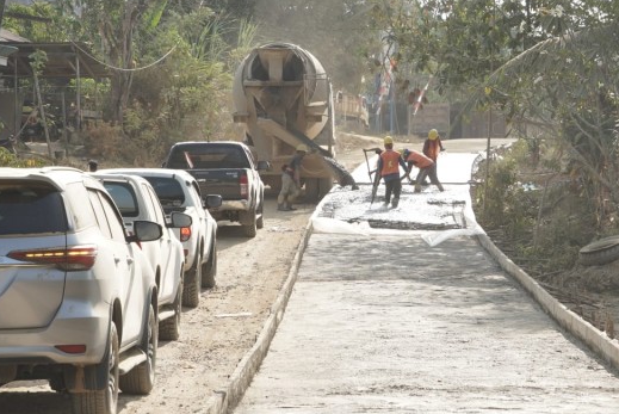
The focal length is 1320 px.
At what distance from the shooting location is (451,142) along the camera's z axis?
5962cm

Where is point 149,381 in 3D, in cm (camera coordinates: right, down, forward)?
(-123, 135, 1028)

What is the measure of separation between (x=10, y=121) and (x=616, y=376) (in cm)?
3295

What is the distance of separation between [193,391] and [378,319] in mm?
5281

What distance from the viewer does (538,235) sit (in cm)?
2341

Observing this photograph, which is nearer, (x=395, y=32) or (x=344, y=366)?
(x=344, y=366)

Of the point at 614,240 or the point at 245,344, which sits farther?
the point at 614,240

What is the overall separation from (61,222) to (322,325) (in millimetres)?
6983

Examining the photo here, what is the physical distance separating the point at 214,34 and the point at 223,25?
12.7 m

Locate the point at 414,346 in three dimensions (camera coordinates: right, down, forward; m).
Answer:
(1.07, 1.42, 13.36)

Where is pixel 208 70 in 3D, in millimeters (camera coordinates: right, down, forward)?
(-3473, -4665, 45254)

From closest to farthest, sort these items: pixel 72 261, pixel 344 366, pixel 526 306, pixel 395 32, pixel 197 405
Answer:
pixel 72 261
pixel 197 405
pixel 344 366
pixel 526 306
pixel 395 32

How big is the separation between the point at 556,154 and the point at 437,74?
3430mm

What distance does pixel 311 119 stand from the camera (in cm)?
3312

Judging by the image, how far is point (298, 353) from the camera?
12822 mm

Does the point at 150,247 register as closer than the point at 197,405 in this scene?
No

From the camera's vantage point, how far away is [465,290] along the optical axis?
722 inches

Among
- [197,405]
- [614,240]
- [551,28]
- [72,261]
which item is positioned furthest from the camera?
[551,28]

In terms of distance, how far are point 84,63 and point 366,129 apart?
36.6m

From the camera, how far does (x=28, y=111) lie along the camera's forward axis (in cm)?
4200

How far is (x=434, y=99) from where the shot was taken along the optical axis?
227 feet

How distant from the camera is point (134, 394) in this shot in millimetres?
10308

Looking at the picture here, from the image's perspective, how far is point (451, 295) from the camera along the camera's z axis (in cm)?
1786
